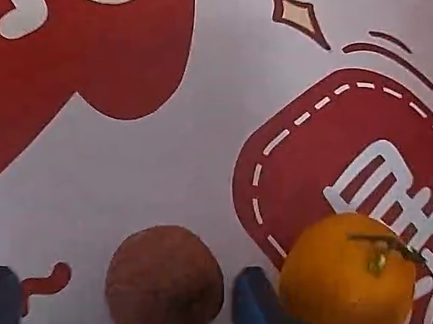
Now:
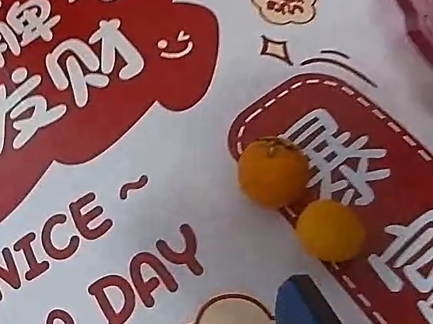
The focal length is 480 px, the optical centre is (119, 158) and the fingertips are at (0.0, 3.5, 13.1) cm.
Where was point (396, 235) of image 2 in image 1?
out of view
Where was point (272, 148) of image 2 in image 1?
[377, 255]
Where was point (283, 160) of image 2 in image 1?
[393, 280]
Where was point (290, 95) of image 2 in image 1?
[334, 107]
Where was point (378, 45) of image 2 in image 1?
out of view
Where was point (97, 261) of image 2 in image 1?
out of view
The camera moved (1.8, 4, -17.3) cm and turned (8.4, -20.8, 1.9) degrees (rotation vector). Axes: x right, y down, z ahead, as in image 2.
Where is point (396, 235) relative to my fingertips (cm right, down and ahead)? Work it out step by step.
Match in image 1: out of view, so can't triangulate
Depth by eye ≈ 22.8 cm
Right of the camera ≈ 15.2 cm
Down from the camera ≈ 4.2 cm
From the fingertips = (right, down, depth) - fingertips = (15.2, 4.2, 22.8) - (0.0, 3.5, 13.1) = (15.2, 0.7, 9.7) cm
Would closing now pinch that exact spot? no
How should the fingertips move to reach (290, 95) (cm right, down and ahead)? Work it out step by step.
Match in image 1: (334, 107)
Lens distortion: large, but it mostly cancels out here
Corrected for the turn = (334, 107) rotated by (-8.4, 20.8, -1.9) degrees = (594, 161)
Disparity in x = 594 - 290 = 304 px
Pixels from centre = 594 - 119 = 475 px
Depth = (focal length · move right - pixels from centre · move ahead) / disparity = (480 · 1.8 - 475 · (-17.3)) / 304 = (864 - (-8217.5)) / 304 = 9081.5 / 304 = 29.9 cm
Right of the camera ≈ 11.2 cm
Down from the camera ≈ -4.2 cm
From the fingertips = (right, down, depth) - fingertips = (11.2, -4.2, 29.9) - (0.0, 3.5, 13.1) = (11.2, -7.7, 16.8) cm
Would closing now pinch that exact spot? no
